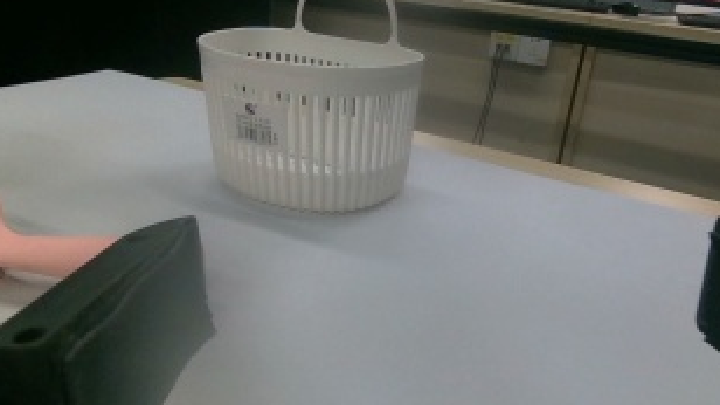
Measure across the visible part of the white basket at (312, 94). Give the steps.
Actual span ≈ 14.2 cm
Edges: (209, 104), (420, 77)
Apparent span = √((420 − 209)² + (104 − 77)²) = 213 px
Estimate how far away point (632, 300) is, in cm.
28.0
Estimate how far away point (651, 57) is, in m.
1.350
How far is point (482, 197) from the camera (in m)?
0.386
